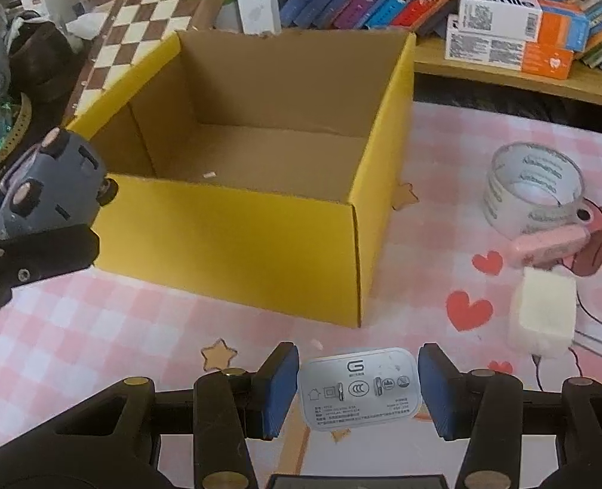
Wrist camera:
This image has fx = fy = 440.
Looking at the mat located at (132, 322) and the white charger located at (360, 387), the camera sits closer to the white charger.
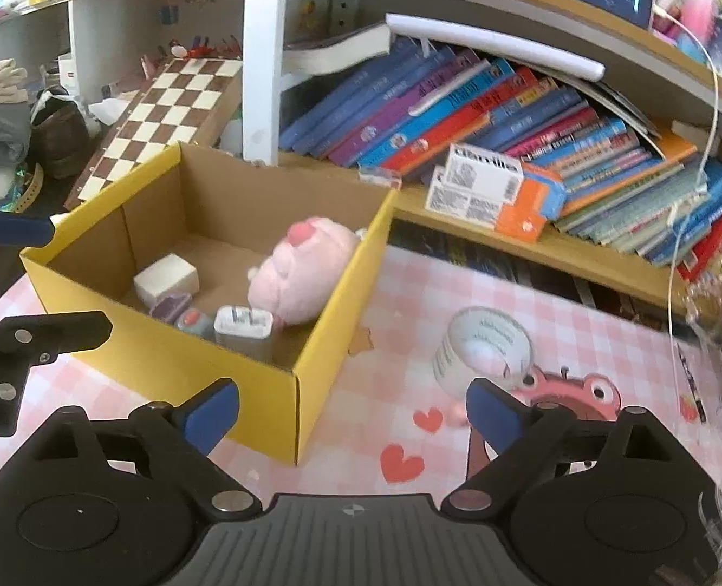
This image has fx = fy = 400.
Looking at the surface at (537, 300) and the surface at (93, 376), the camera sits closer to the surface at (93, 376).
